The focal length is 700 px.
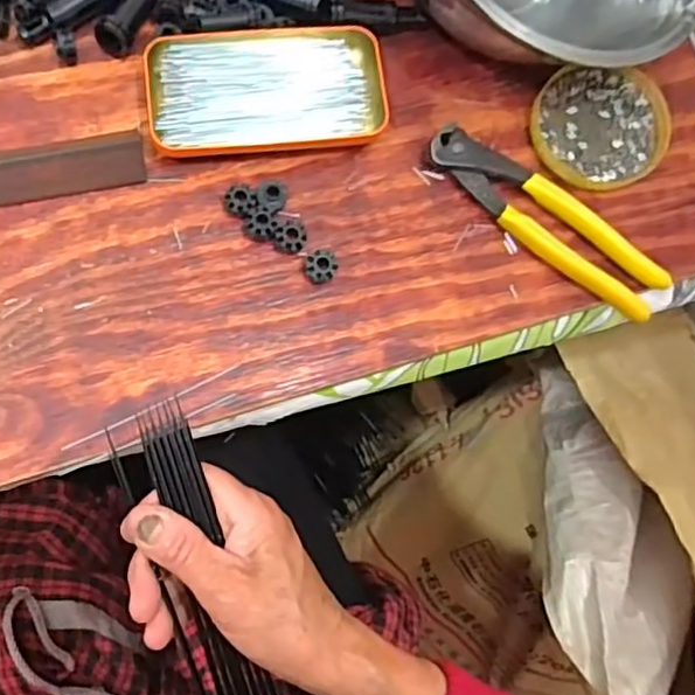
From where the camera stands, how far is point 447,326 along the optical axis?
0.447 meters

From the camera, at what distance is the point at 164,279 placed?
0.407 m

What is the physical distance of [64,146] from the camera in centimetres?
40.6

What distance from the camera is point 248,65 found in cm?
44.9

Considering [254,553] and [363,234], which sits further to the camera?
[363,234]

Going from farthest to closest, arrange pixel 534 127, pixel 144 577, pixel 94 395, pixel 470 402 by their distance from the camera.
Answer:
pixel 470 402, pixel 534 127, pixel 94 395, pixel 144 577

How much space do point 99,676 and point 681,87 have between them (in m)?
0.591

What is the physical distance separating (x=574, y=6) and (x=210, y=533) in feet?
1.385

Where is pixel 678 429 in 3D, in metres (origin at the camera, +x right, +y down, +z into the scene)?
(0.297, 0.080, 0.736)

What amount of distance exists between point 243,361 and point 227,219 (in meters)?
0.089

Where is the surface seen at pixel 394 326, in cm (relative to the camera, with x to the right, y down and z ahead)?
(2.2, -1.2, 43.5)

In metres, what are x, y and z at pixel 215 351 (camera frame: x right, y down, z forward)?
(-0.081, 0.002, 0.405)

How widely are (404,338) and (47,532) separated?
33.7 centimetres

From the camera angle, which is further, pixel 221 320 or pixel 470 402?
pixel 470 402

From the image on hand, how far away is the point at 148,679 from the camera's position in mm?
512

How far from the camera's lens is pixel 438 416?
3.406 feet

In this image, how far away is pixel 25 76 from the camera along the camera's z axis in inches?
16.46

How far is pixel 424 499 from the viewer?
1012mm

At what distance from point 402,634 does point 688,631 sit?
0.878 feet

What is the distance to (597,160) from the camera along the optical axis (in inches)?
19.59

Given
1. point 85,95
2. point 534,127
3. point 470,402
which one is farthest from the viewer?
point 470,402

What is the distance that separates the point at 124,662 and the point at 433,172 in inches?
16.65
